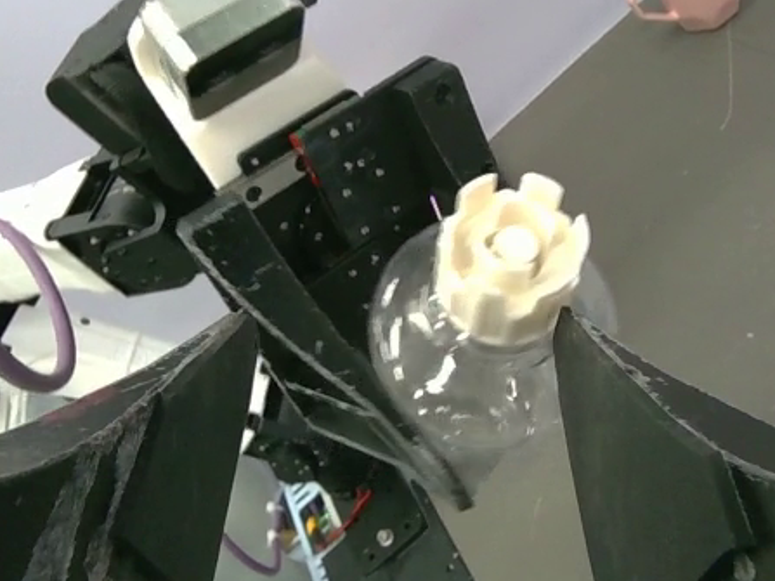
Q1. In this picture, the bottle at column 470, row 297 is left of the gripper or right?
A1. It's right for the bottle at column 470, row 297.

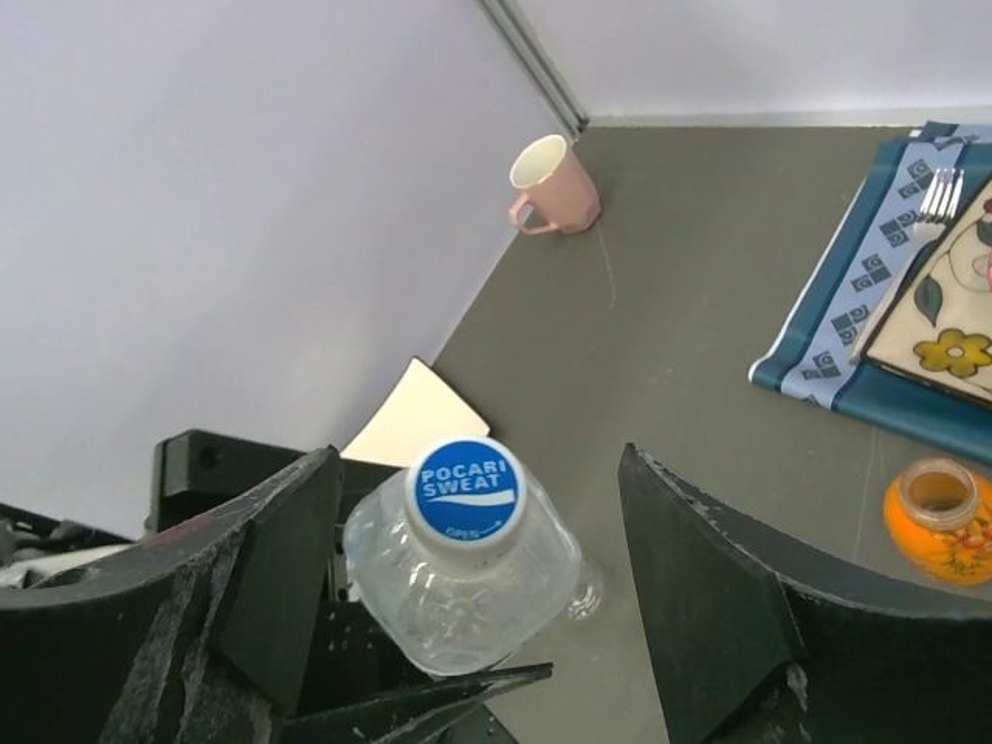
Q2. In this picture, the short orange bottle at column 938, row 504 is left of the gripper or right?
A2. It's right for the short orange bottle at column 938, row 504.

